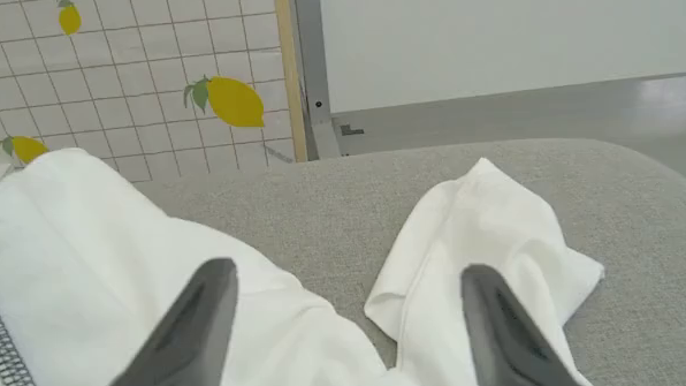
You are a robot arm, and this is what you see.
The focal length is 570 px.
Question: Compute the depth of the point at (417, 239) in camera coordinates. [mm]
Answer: 316mm

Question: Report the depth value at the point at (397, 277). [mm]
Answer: 297mm

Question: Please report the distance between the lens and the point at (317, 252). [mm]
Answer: 336mm

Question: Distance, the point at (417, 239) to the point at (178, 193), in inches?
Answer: 7.4in

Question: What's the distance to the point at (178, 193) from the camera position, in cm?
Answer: 41.0cm

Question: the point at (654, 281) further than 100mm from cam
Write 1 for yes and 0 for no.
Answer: 1

